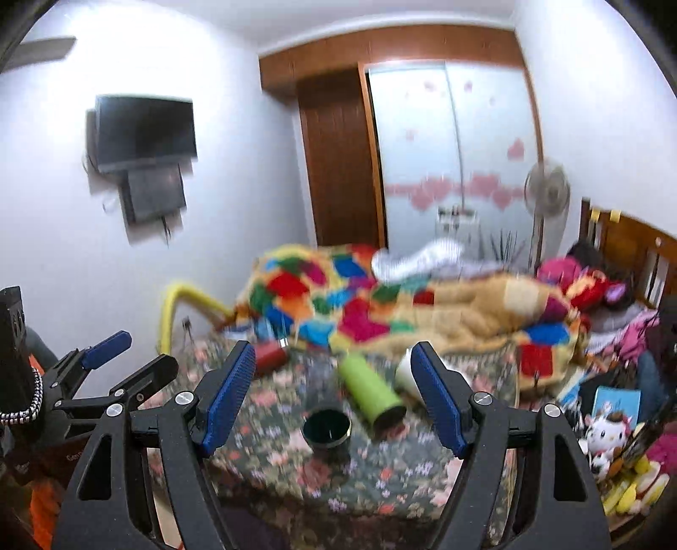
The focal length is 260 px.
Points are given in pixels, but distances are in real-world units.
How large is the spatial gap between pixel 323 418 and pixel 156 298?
131.6 cm

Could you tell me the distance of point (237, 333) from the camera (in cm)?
95.4

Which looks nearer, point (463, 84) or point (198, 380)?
point (198, 380)

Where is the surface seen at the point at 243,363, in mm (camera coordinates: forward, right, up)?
(100, -36, -35)

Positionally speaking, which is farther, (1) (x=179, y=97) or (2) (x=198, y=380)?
(1) (x=179, y=97)

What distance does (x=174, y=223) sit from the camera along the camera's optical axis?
1352 mm

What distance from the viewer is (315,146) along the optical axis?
107.41 inches

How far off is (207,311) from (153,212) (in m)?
0.763

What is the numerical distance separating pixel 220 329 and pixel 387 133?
195.3 centimetres

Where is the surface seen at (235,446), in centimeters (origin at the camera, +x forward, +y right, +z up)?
(38.3, -17.2, -30.2)

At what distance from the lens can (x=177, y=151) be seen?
3.991ft

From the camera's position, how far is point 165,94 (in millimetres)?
1069

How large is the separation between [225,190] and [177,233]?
57.2 cm

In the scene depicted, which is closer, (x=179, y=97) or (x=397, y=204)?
(x=179, y=97)

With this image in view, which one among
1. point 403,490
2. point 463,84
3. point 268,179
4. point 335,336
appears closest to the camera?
point 403,490

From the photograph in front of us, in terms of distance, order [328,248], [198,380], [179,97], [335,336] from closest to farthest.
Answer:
[198,380] → [335,336] → [179,97] → [328,248]

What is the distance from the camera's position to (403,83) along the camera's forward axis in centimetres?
168.5

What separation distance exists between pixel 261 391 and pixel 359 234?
259.6 centimetres

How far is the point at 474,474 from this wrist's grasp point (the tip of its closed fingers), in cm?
9.5

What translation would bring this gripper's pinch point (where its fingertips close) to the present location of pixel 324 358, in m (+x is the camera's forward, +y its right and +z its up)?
(0.463, -0.014, -0.148)

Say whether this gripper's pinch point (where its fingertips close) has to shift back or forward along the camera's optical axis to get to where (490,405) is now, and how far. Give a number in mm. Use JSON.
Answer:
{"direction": "back", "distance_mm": 65}

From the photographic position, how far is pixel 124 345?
18.1 centimetres

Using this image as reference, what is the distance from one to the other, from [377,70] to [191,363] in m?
2.444

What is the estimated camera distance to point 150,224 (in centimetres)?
118.1

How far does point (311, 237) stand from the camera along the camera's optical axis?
3184 mm

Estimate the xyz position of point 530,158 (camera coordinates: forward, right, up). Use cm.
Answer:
(153.2, 167.4, 101.1)

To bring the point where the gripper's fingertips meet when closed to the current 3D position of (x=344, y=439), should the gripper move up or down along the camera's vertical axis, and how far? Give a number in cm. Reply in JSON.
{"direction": "down", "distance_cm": 17.6}
